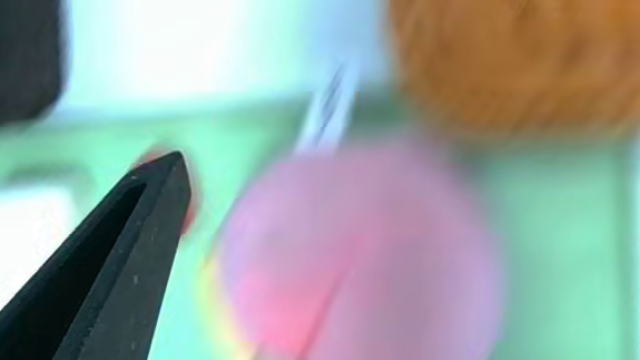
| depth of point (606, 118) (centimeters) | 24 |
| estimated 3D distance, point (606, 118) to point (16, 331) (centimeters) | 21 |
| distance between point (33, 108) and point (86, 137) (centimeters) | 3 |
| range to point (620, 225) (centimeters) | 32 |
